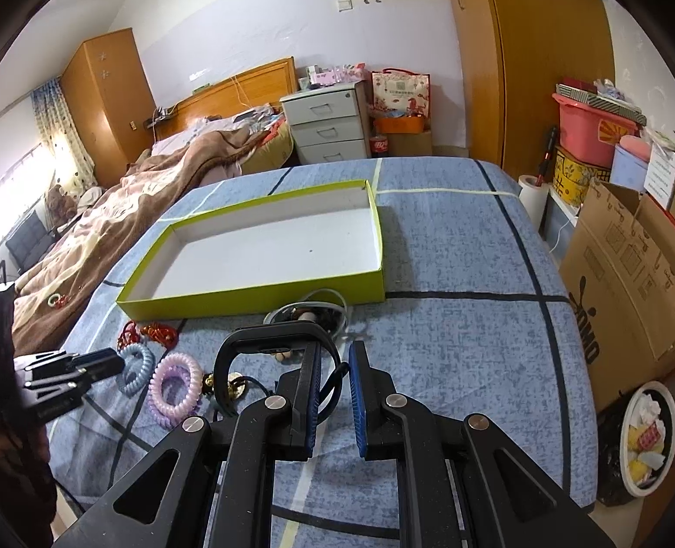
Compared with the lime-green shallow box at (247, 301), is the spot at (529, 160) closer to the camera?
no

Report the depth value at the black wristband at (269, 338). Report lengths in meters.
approximately 0.120 meters

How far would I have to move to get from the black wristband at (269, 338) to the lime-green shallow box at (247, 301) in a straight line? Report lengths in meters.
approximately 0.086 meters

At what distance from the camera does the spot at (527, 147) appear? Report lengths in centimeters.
approximately 73.2 centimeters

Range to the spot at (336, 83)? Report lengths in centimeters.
approximately 125.3 centimeters

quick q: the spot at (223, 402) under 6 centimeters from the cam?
no

